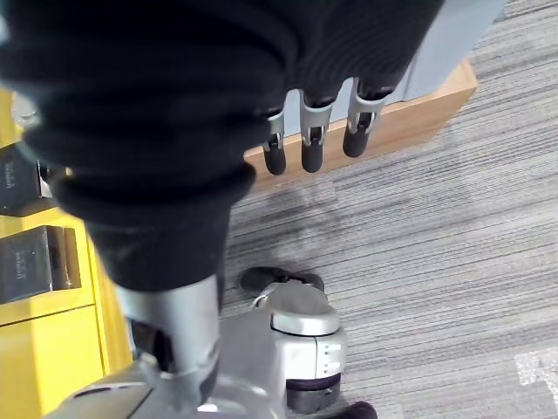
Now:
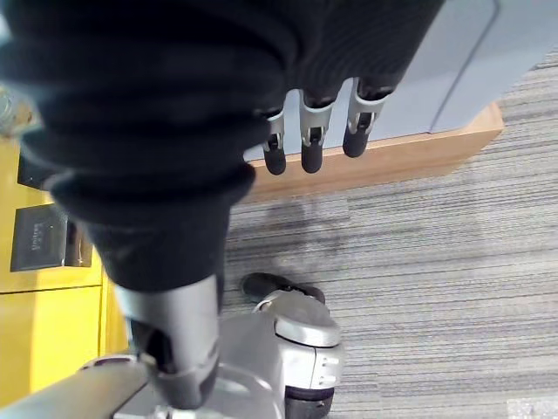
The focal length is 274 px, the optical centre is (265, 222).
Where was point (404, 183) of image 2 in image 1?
[387, 156]
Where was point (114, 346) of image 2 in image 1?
[118, 360]
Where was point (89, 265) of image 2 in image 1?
[79, 286]
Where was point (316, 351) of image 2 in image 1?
[317, 340]
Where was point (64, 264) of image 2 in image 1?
[52, 289]
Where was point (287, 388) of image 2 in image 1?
[290, 382]
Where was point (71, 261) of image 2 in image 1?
[60, 285]
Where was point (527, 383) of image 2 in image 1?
[532, 337]
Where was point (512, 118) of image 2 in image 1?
[486, 74]
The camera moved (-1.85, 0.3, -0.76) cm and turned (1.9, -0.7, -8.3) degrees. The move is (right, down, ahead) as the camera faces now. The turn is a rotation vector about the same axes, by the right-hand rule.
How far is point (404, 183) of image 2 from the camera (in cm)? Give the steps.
Match in image 1: (387, 156)
Lens distortion: small
With the camera's turn undone = (387, 156) rotated by (-1.9, 0.7, 8.3) degrees = (398, 184)
Disparity in x = 398 − 404 = -6 px, too small to triangulate
Depth ≈ 65.7 cm
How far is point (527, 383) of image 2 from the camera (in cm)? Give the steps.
Match in image 1: (532, 337)
Lens distortion: small
With the camera's turn undone = (532, 337) rotated by (-1.9, 0.7, 8.3) degrees = (523, 388)
Disparity in y = 388 − 383 = 5 px, too small to triangulate
Depth ≈ 55.6 cm
